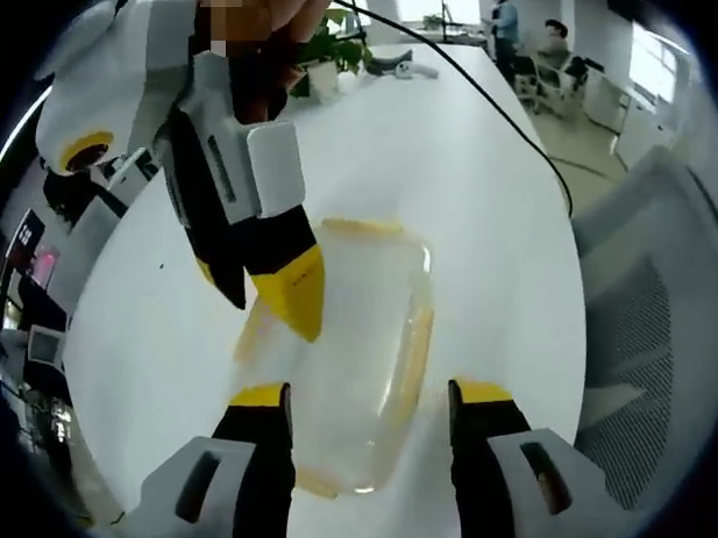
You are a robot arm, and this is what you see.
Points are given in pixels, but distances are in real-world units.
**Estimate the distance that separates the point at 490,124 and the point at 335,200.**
My estimate is 33.6 cm.

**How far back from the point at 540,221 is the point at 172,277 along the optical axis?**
Close to 8.1 cm.

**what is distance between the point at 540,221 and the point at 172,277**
My estimate is 52.4 cm.

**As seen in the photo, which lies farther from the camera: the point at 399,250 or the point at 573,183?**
Farther: the point at 573,183

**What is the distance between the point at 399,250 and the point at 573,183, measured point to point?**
It comes to 191.2 cm.

